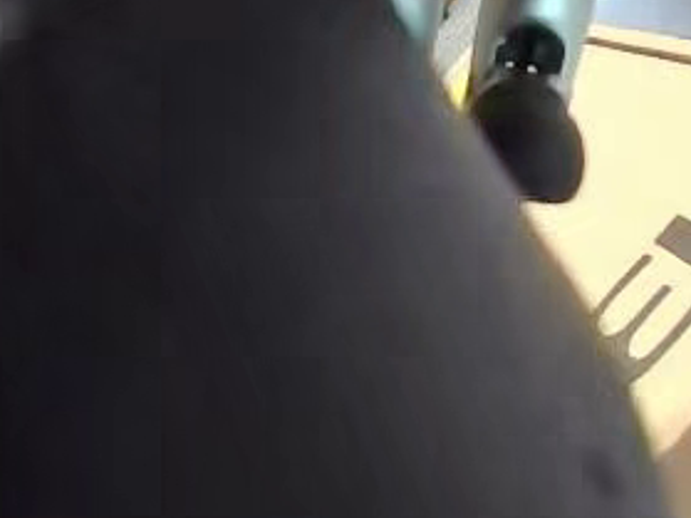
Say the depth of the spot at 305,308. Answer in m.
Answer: 0.052 meters.
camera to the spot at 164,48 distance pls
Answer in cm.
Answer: 5.5 centimeters.
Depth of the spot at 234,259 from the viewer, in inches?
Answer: 2.0 inches.
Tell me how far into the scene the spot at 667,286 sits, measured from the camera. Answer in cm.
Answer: 32.7 centimeters.
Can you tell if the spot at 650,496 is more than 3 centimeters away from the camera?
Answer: Yes.
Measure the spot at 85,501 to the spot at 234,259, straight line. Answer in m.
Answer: 0.017 meters.
